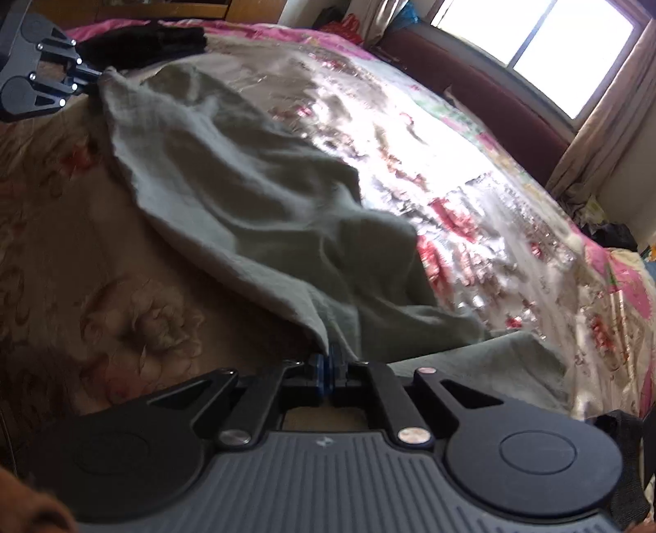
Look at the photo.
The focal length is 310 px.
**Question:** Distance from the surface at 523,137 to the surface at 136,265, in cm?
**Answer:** It comes to 230.9 cm.

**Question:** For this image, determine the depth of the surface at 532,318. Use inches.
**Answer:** 13.5 in.

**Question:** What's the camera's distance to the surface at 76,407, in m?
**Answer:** Around 0.105 m.

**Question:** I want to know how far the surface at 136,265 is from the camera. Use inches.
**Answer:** It's about 6.3 in away.

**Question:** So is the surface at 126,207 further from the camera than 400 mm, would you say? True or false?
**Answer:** False.

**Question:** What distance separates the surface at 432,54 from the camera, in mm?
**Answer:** It's roughly 1714 mm from the lens.

